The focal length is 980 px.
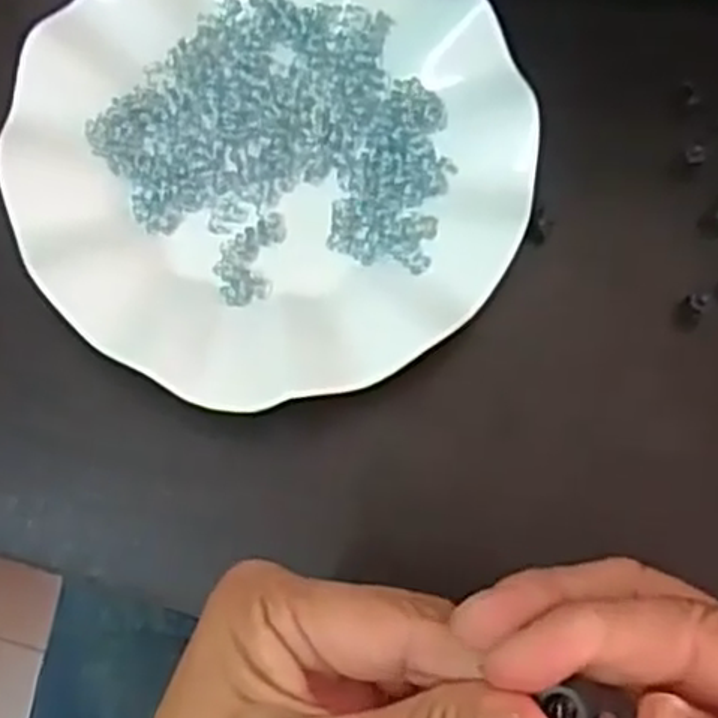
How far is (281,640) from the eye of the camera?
0.719ft

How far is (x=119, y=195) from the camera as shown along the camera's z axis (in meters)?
0.36

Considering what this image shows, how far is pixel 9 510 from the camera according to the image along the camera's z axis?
0.33 metres

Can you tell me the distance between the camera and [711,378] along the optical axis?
36.2 cm

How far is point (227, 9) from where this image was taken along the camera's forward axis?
1.234 ft

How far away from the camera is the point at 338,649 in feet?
0.72

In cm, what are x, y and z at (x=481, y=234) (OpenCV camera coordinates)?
(4.3, -4.4, 35.1)

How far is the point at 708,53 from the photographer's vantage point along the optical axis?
0.38 m

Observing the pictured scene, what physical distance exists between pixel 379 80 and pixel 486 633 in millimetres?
236

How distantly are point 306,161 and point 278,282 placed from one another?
0.05m

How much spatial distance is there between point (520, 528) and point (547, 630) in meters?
0.14

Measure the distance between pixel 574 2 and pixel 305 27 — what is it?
103 mm

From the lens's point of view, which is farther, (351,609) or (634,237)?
(634,237)

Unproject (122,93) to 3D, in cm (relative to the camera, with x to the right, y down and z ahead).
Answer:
(-8.9, -9.9, 36.5)

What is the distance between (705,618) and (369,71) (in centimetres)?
24.2

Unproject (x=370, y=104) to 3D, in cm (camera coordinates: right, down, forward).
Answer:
(0.4, -9.5, 37.1)

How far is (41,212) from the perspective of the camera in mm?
344

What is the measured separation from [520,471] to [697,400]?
0.230 ft

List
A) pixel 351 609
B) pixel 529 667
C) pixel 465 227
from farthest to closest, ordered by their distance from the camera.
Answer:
pixel 465 227 > pixel 351 609 > pixel 529 667

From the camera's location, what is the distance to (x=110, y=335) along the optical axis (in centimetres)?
33.3

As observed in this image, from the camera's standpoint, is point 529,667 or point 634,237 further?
point 634,237

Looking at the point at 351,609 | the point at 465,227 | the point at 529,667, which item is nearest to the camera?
the point at 529,667
